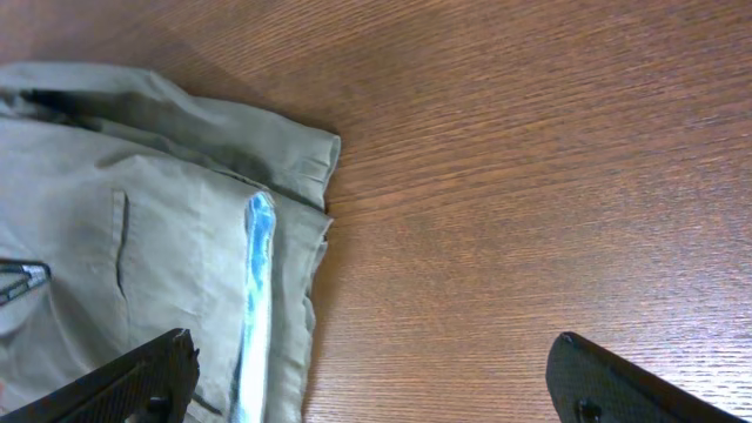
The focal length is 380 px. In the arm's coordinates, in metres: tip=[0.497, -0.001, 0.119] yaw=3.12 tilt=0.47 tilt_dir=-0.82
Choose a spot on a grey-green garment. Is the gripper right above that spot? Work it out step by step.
Grey-green garment: at (119, 101)
Spot straight below the gripper: (449, 252)
Offset right in the image ≈ -0.235 m
Offset up in the image ≈ 0.094 m
Image right, in the arm's axes = (cos(yaw), sin(yaw)) = (cos(3.12), sin(3.12)) = (-1.000, 0.022)
Image up, in the arm's axes = (-sin(yaw), cos(yaw)) = (-0.022, -1.000)
Move = offset right × image right + offset up × image up = -0.235 × (-1.000, 0.022) + 0.094 × (-0.022, -1.000) = (0.233, -0.099) m
New position = tip + move = (0.497, -0.001) + (0.233, -0.099) = (0.730, -0.100) m
Length of the move = √(0.233² + (-0.099)²) = 0.253 m
Lined up (within 0.02 m)? 0.253 ≥ 0.02, so no
